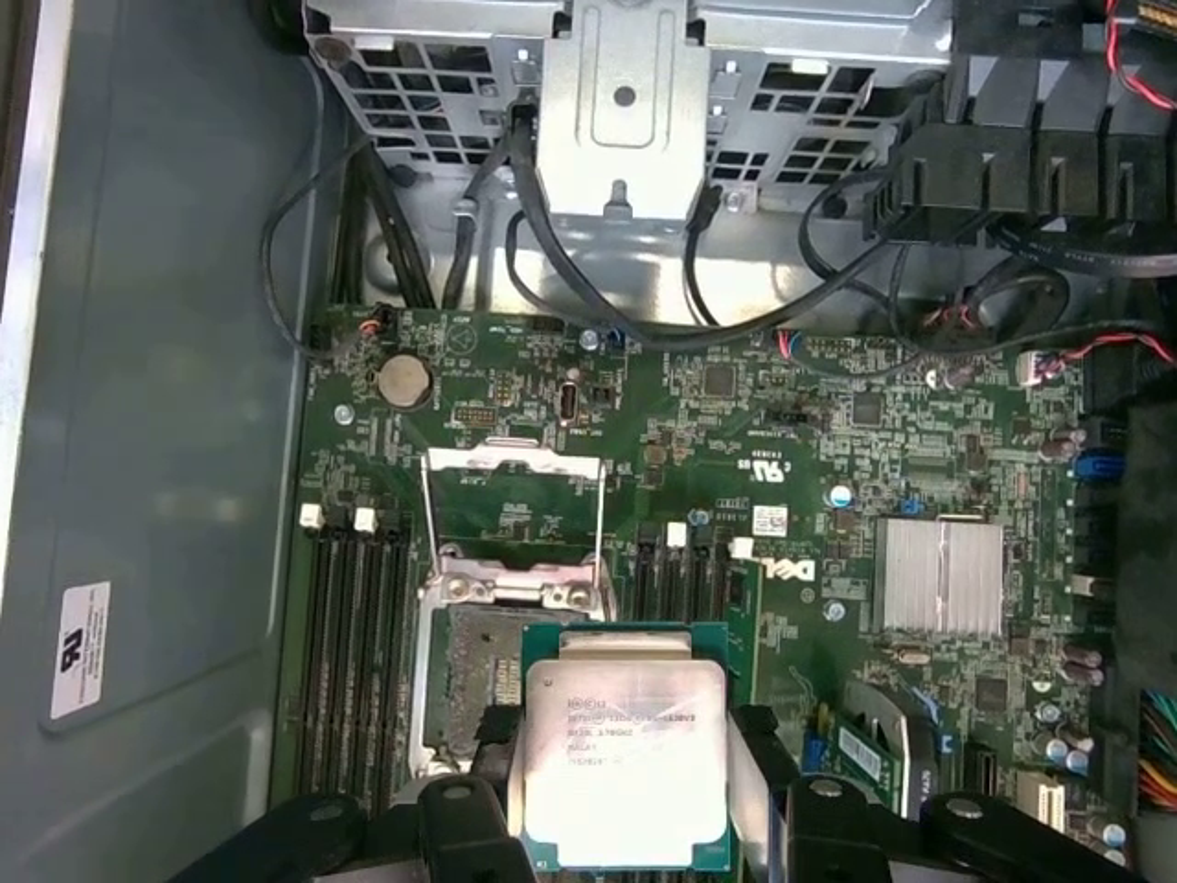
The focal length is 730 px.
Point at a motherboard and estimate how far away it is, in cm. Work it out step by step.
Location: (872, 532)
Edges: (291, 551), (1071, 603)
Span in the image = √((1071 − 291)² + (603 − 551)²) = 782 px
True span ≈ 30.1 cm
Depth = focal length × true span ÷ span in the image = 730 × 30.1 ÷ 782 = 28.1 cm
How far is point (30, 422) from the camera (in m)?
0.141
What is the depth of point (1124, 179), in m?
0.214
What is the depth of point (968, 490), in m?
0.281
